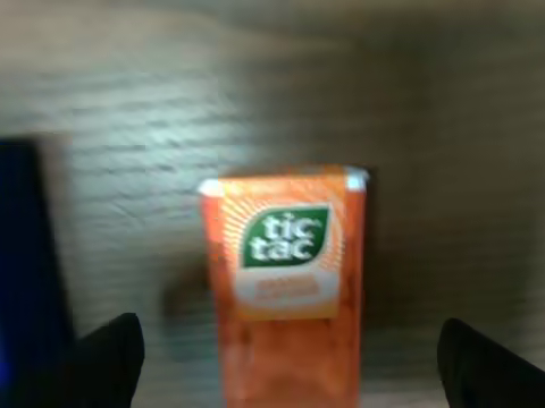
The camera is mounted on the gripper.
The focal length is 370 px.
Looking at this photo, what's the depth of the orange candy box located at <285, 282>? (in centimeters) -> About 8.8 centimeters
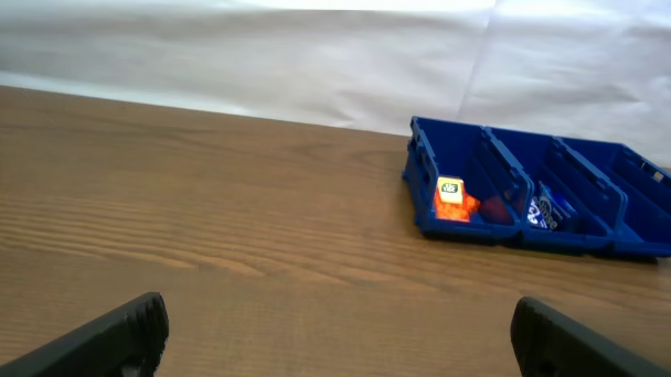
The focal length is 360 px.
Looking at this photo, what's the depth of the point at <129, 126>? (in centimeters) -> About 52.7 centimeters
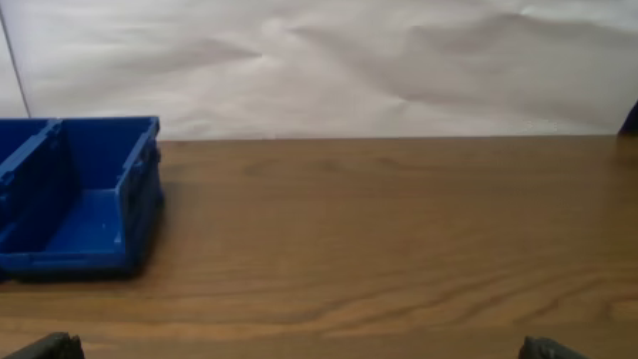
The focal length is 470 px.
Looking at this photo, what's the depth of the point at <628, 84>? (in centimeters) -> About 61.7 centimeters
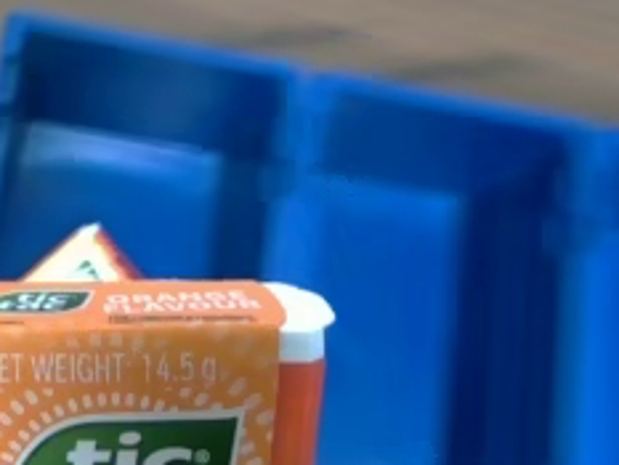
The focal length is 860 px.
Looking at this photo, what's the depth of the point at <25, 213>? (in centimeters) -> About 32.2 centimeters
